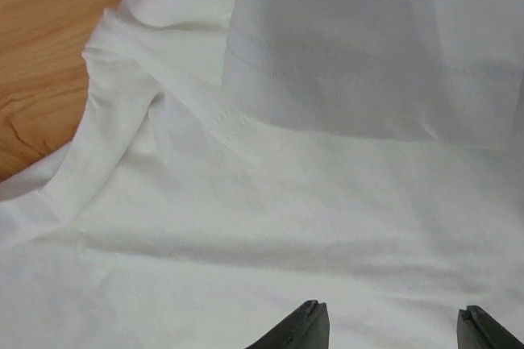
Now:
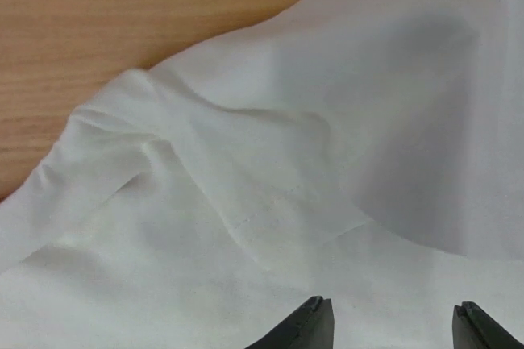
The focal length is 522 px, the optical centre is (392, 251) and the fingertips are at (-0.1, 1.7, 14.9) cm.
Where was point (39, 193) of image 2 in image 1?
[97, 114]
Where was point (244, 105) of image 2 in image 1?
[174, 21]
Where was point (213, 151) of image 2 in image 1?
[168, 64]
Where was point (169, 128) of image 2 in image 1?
[130, 51]
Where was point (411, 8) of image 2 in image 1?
out of view
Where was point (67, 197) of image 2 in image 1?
[116, 115]
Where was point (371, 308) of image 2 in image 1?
[362, 198]
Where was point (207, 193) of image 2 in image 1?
[185, 102]
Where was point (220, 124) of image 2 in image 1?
[160, 42]
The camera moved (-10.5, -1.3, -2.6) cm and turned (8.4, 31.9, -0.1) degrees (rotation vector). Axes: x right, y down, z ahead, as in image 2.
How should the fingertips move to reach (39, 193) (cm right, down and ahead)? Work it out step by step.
Match in image 1: (97, 114)
Lens distortion: small
Without the rotation = (97, 114) rotated by (-8.4, -31.9, 0.1) degrees = (-526, 120)
Disparity in x = -526 - 39 = -565 px
Pixels from centre = -526 - 392 = -918 px
Depth = (focal length * move right - pixels from centre * move ahead) / disparity = (522 * (-10.5) - (-918) * (-2.6)) / (-565) = (-5481 - 2386.8) / (-565) = -7867.8 / (-565) = 13.9 cm
Right of the camera = (x - centre x) * depth / focal length = (39 - 392) * 13.9 / 522 = -9.4 cm
Down from the camera = (y - centre y) * depth / focal length = (193 - 251) * 13.9 / 522 = -1.5 cm
Offset = (right, down, depth) - fingertips = (-9.4, -1.5, 13.9) - (-0.1, 1.7, 14.9) = (-9.3, -3.2, -1.0) cm
Between the fingers? no
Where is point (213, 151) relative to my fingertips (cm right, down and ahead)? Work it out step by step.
Match in image 1: (168, 64)
Lens distortion: small
Without the rotation = (168, 64) rotated by (-8.4, -31.9, 0.1) degrees = (-321, 67)
Disparity in x = -321 - 213 = -534 px
Pixels from centre = -321 - 392 = -713 px
Depth = (focal length * move right - pixels from centre * move ahead) / disparity = (522 * (-10.5) - (-713) * (-2.6)) / (-534) = (-5481 - 1853.8) / (-534) = -7334.8 / (-534) = 13.7 cm
Right of the camera = (x - centre x) * depth / focal length = (213 - 392) * 13.7 / 522 = -4.7 cm
Down from the camera = (y - centre y) * depth / focal length = (151 - 251) * 13.7 / 522 = -2.6 cm
Offset = (right, down, depth) - fingertips = (-4.7, -2.6, 13.7) - (-0.1, 1.7, 14.9) = (-4.6, -4.3, -1.2) cm
Between the fingers? no
